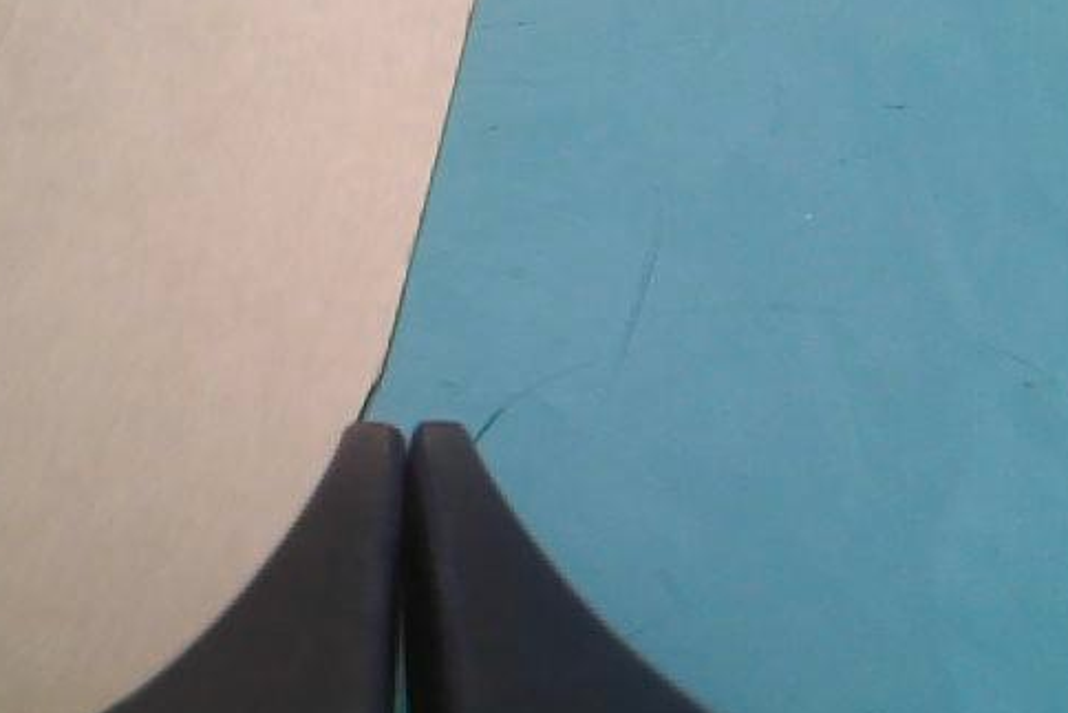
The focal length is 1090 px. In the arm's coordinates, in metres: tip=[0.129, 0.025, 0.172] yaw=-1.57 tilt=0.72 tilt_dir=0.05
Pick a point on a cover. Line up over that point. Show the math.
Cover: pixel (104, 420)
Going straight down, the gripper lands at: (415, 551)
Error right in the picture ≈ -0.061 m
Error up in the picture ≈ 0.023 m
Picture right, in the arm's axes = (cos(yaw), sin(yaw)) = (cos(-1.57), sin(-1.57)) = (0.001, -1.000)
Picture up, in the arm's axes = (-sin(yaw), cos(yaw)) = (1.000, 0.001)
Move = error right × picture right + error up × picture up = -0.061 × (0.001, -1.000) + 0.023 × (1.000, 0.001) = (0.023, 0.061) m
Target = tip + move = (0.129, 0.025) + (0.023, 0.061) = (0.152, 0.086) m
Length of the move = √(0.023² + 0.061²) = 0.065 m
Lined up before the move (within 0.02 m)? 0.065 ≥ 0.02, so no
